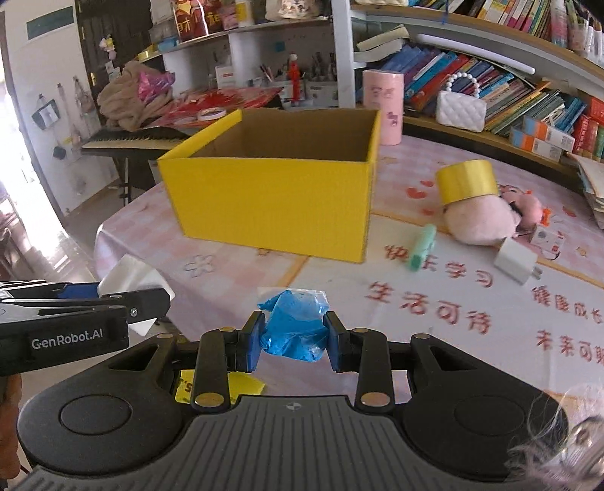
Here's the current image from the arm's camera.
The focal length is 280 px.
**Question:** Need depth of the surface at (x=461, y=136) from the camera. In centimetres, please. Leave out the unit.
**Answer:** 55.1

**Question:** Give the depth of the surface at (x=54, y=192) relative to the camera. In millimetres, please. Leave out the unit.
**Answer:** 1754

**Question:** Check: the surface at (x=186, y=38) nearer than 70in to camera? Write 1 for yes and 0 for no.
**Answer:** 1

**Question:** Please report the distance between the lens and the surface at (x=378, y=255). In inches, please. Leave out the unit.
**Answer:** 12.3

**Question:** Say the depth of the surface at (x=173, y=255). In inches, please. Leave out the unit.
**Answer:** 13.5

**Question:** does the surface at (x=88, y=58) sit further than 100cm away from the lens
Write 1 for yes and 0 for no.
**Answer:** 1

